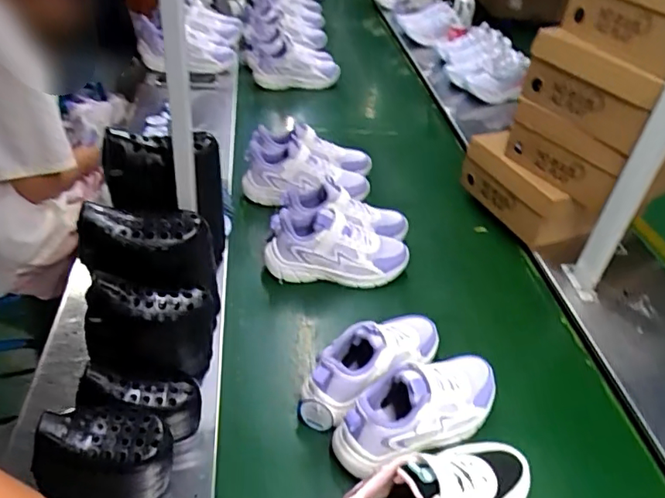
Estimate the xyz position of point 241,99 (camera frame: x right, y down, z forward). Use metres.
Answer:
(-0.263, -0.431, 1.558)

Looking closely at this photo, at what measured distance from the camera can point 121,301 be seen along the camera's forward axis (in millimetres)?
601

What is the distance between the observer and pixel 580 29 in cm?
91.2

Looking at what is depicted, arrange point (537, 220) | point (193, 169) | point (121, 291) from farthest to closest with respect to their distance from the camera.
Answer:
1. point (537, 220)
2. point (193, 169)
3. point (121, 291)

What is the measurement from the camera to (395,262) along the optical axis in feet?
3.010

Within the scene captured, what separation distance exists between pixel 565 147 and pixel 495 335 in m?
0.346

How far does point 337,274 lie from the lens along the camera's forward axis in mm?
905

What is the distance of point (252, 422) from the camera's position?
2.284 ft

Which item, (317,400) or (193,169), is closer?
(317,400)

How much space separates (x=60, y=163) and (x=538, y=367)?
37.02 inches

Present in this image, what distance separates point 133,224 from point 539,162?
2.305ft

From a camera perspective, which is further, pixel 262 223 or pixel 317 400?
pixel 262 223

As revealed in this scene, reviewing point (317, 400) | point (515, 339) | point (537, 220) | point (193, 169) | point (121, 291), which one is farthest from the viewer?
point (537, 220)

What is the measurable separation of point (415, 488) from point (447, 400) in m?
0.161

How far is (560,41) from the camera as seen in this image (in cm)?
88.2

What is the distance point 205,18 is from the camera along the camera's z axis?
1687 mm

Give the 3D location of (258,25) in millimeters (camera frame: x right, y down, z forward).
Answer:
(-242, -727, 1762)

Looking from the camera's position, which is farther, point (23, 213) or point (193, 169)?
point (23, 213)

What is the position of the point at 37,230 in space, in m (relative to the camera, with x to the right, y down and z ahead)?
(-0.575, -0.035, 1.055)

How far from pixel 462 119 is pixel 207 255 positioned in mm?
1094

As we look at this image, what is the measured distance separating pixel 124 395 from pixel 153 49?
1.157m

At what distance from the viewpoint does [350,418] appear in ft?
2.015

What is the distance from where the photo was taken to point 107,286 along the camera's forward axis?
0.593 metres
